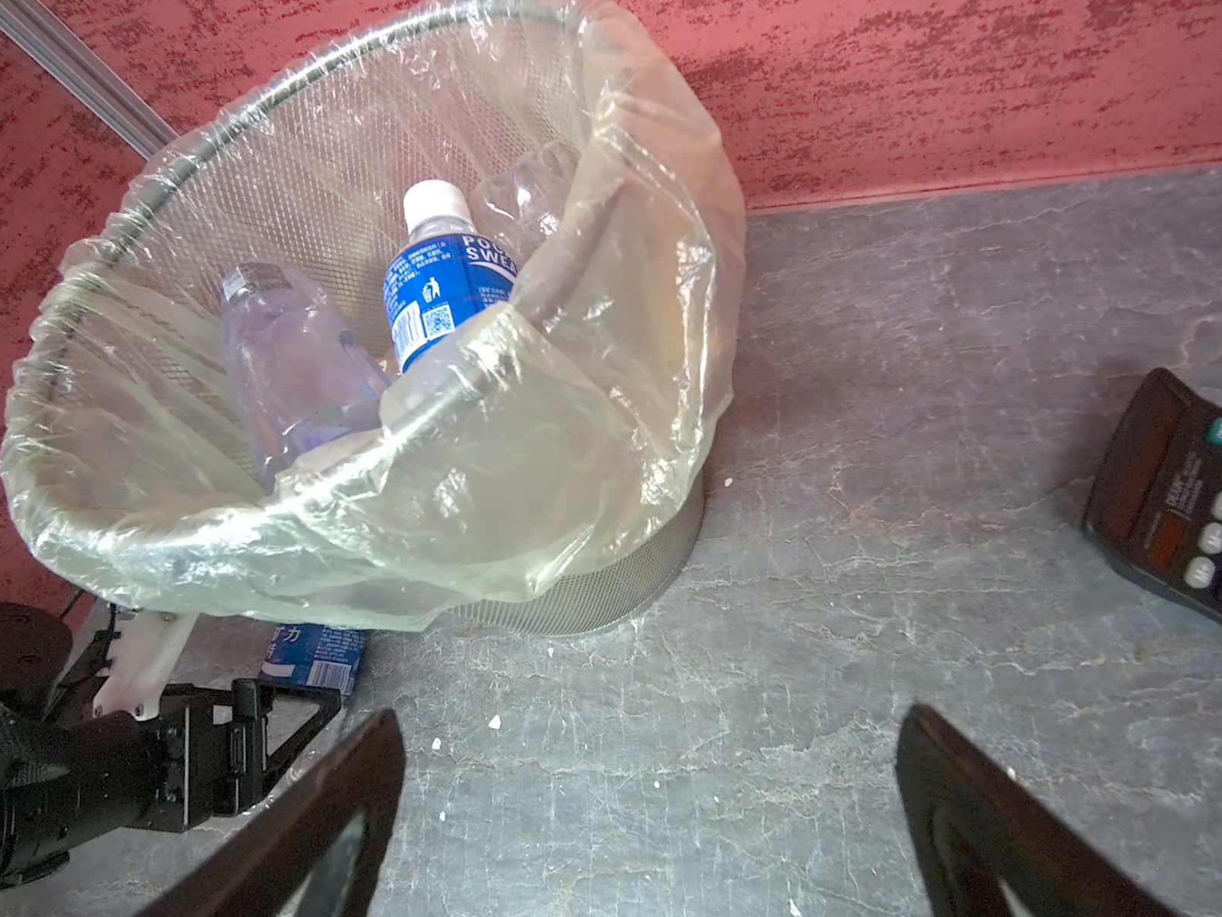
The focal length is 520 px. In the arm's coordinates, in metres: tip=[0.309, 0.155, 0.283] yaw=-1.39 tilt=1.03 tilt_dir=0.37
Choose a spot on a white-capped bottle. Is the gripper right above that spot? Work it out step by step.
White-capped bottle: at (450, 275)
Spot straight below the gripper: (775, 769)
Error right in the picture ≈ -0.093 m
Error up in the picture ≈ 0.165 m
Picture right, in the arm's axes = (cos(yaw), sin(yaw)) = (cos(-1.39), sin(-1.39)) = (0.180, -0.984)
Picture up, in the arm's axes = (-sin(yaw), cos(yaw)) = (0.984, 0.180)
Move = error right * picture right + error up * picture up = -0.093 * (0.180, -0.984) + 0.165 * (0.984, 0.180) = (0.146, 0.121) m
New position = tip + move = (0.309, 0.155) + (0.146, 0.121) = (0.455, 0.276) m
Length of the move = sqrt(0.146^2 + 0.121^2) = 0.190 m
Lined up (within 0.02 m)? 0.190 >= 0.02, so no
